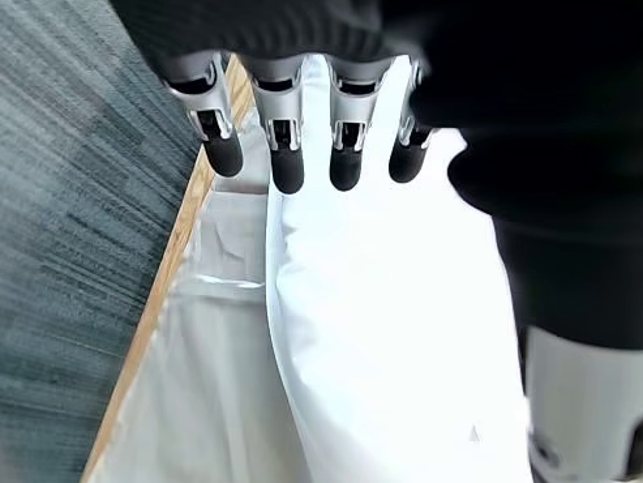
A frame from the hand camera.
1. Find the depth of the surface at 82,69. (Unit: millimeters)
Approximately 792 mm.
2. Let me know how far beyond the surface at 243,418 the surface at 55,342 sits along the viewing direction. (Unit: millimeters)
Approximately 319 mm.
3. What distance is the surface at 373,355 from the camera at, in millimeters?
Approximately 336 mm.
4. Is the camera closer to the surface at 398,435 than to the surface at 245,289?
Yes.
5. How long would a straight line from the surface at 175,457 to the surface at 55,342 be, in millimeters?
Approximately 442 mm.
